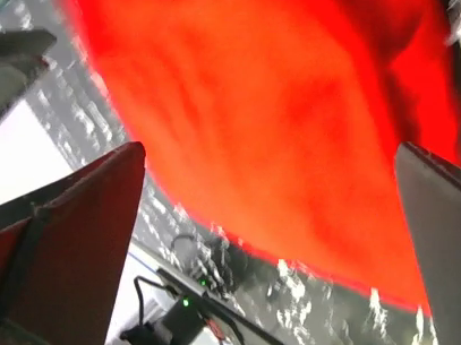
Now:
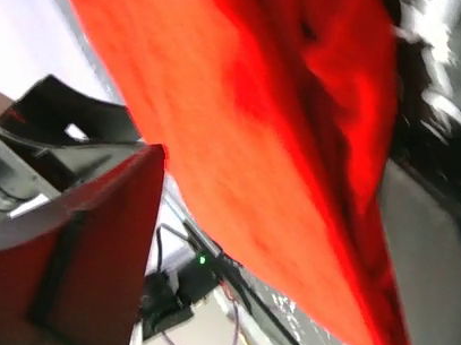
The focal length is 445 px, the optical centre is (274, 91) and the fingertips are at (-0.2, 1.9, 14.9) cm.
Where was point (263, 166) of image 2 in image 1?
[335, 162]
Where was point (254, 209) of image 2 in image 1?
[316, 200]
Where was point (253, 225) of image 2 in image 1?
[312, 216]
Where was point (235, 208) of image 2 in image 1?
[291, 205]
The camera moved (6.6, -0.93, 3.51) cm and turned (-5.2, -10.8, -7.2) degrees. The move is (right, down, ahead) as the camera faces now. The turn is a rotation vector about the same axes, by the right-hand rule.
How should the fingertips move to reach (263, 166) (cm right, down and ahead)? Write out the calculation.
Match in image 1: (335, 162)
Lens distortion: small
Without the rotation = (335, 162) rotated by (5.2, 10.8, 7.2) degrees = (415, 136)
Shift in x = 415 − 263 = 152 px
Pixels from centre = 415 − 274 = 141 px
Depth = (focal length × move right − pixels from centre × move ahead) / shift = (445 × 6.6 − 141 × 3.51) / 152 = (2937 − 494.91) / 152 = 2442.09 / 152 = 16.1 cm
Right of the camera = (x − centre x) × depth / focal length = (263 − 274) × 16.1 / 445 = -0.4 cm
Down from the camera = (y − centre y) × depth / focal length = (166 − 91) × 16.1 / 445 = 2.7 cm
Offset = (right, down, depth) − fingertips = (-0.4, 2.7, 16.1) − (-0.2, 1.9, 14.9) = (-0.2, 0.8, 1.2) cm
Between the fingers? maybe
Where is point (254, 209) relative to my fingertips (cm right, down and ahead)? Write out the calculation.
Match in image 1: (316, 200)
Lens distortion: small
Without the rotation = (316, 200) rotated by (5.2, 10.8, 7.2) degrees = (389, 171)
Shift in x = 389 − 254 = 135 px
Pixels from centre = 389 − 274 = 115 px
Depth = (focal length × move right − pixels from centre × move ahead) / shift = (445 × 6.6 − 115 × 3.51) / 135 = (2937 − 403.65) / 135 = 2533.35 / 135 = 18.8 cm
Right of the camera = (x − centre x) × depth / focal length = (254 − 274) × 18.8 / 445 = -0.8 cm
Down from the camera = (y − centre y) × depth / focal length = (209 − 91) × 18.8 / 445 = 5.0 cm
Offset = (right, down, depth) − fingertips = (-0.8, 5.0, 18.8) − (-0.2, 1.9, 14.9) = (-0.6, 3.1, 3.9) cm
Between the fingers? no
